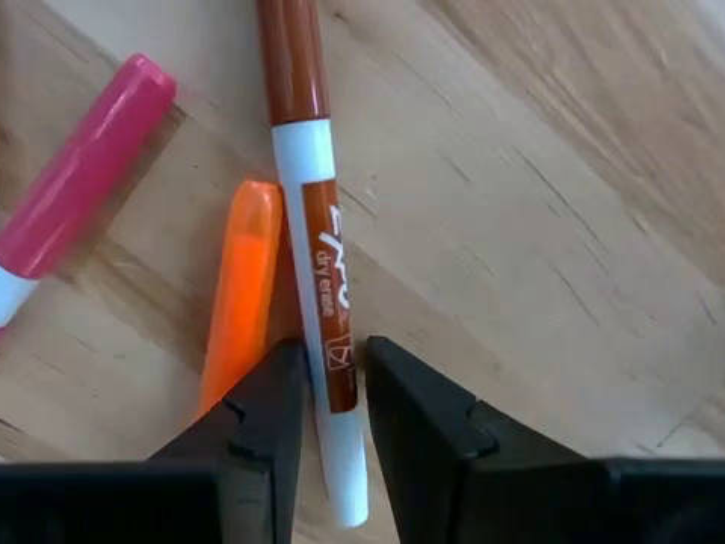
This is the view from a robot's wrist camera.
If the picture were reflected across its vertical centre line, is the brown-and-white marker near <305, 166> then to the right or left of the pink marker near <41, 244>?
Answer:
left
Would a gripper moving from the pink marker near <41, 244> to the brown-and-white marker near <305, 166> need to go rightward in the frame?
Answer:
yes
